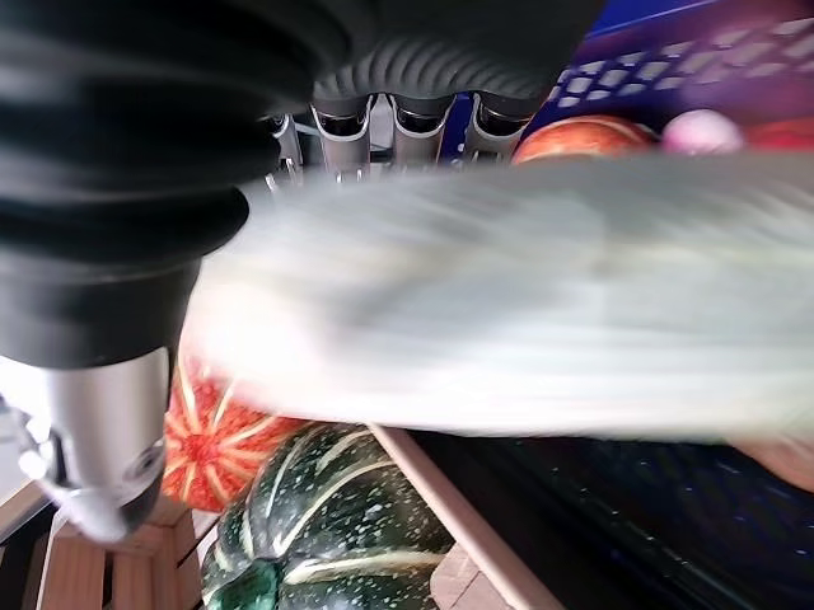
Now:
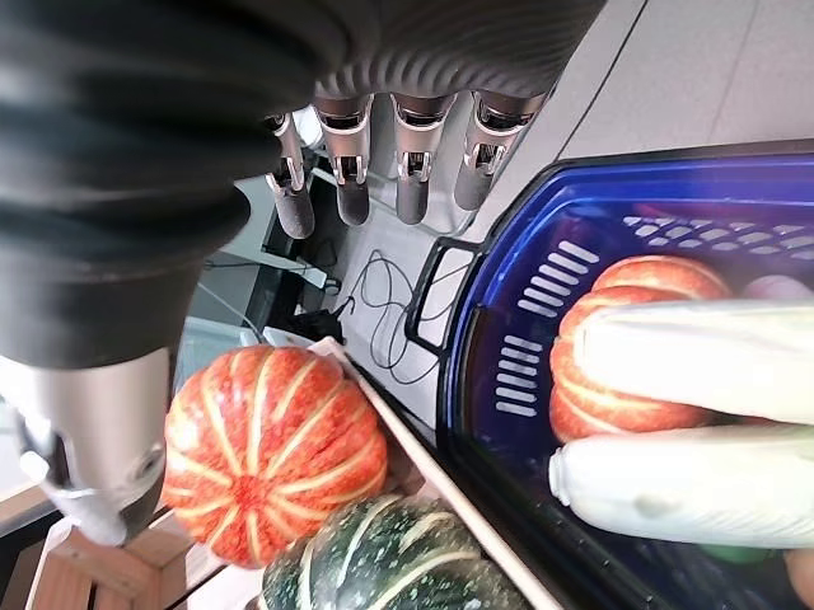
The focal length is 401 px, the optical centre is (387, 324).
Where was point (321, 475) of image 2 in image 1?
[261, 420]
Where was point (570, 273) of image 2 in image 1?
hidden
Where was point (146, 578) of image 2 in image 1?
[159, 538]
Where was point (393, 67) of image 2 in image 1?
on the gripper
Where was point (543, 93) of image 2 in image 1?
on the gripper
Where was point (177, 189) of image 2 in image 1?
on the gripper
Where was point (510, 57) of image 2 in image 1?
on the gripper
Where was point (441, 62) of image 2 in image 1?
on the gripper
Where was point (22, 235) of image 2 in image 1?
on the gripper
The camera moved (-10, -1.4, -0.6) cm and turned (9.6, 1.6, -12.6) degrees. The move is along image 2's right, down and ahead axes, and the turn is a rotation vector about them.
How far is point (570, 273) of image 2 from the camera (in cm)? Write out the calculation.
In image 1: hidden, so can't triangulate
Depth ~ 46.1 cm
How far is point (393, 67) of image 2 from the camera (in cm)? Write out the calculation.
In image 1: it moves with the camera, so can't triangulate
Depth ~ 7.1 cm
